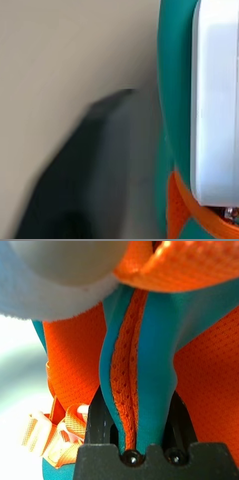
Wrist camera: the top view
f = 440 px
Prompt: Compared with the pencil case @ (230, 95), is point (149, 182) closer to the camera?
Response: no

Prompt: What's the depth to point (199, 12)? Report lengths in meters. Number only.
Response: 0.156

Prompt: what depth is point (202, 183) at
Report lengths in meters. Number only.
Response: 0.167

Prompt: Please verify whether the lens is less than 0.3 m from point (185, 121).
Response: yes

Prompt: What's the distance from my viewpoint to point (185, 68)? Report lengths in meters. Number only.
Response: 0.169

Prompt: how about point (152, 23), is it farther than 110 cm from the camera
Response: no

